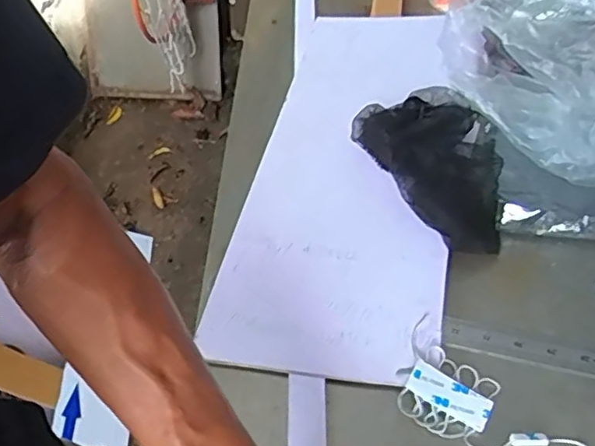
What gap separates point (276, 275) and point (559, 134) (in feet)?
1.021

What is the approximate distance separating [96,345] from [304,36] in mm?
600

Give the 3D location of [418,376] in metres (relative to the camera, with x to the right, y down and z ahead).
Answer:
(0.092, 0.116, 0.458)

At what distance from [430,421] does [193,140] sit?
1.611m

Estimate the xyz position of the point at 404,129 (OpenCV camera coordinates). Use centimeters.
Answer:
(10.6, -9.2, 61.1)

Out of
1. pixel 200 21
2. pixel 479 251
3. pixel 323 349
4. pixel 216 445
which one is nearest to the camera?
pixel 216 445

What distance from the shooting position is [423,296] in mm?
518

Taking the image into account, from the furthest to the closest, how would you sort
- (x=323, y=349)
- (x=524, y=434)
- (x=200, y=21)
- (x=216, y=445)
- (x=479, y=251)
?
(x=200, y=21), (x=479, y=251), (x=323, y=349), (x=524, y=434), (x=216, y=445)

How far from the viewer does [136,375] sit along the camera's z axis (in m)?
0.335

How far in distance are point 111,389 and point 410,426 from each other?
0.223m

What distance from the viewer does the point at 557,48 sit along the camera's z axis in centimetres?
65.0

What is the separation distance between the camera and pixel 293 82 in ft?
2.478

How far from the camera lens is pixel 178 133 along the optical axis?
6.517ft

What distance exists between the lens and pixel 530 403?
0.452 m

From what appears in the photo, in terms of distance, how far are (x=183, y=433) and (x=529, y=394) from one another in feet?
0.896

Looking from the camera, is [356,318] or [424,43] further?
[424,43]

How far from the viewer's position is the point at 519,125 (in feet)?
2.048

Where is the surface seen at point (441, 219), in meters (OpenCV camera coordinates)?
(0.131, -0.003, 0.554)

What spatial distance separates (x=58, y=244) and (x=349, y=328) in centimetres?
25.0

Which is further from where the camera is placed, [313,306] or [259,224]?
[259,224]

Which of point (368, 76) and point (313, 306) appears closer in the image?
point (313, 306)

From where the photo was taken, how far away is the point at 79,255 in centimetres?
34.4

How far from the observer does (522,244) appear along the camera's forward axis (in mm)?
570
